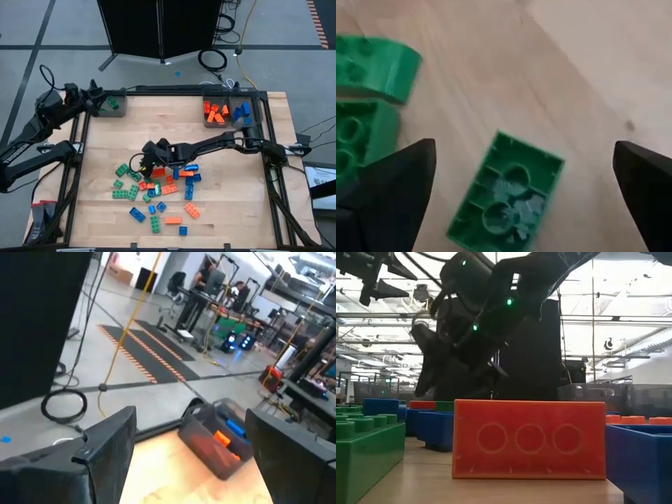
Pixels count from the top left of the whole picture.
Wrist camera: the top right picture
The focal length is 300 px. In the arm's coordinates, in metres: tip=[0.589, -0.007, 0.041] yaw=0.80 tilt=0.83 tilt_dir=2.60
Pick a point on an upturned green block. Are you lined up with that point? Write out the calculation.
Upturned green block: at (506, 197)
Where the gripper would land if lowered straight down: (538, 163)
Gap right in the image ≈ -0.013 m
Gap up in the image ≈ -0.014 m
Image right, in the arm's axes = (cos(yaw), sin(yaw)) = (cos(0.80), sin(0.80)) = (0.697, 0.717)
Image up, in the arm's axes = (-sin(yaw), cos(yaw)) = (-0.717, 0.697)
Move = gap right × image right + gap up × image up = -0.013 × (0.697, 0.717) + (-0.014) × (-0.717, 0.697) = (0.001, -0.019) m
Target = tip + move = (0.589, -0.007) + (0.001, -0.019) = (0.590, -0.026) m
Length of the move = √(0.001² + (-0.019)²) = 0.019 m
Lined up (within 0.02 m)? 0.019 < 0.02, so yes
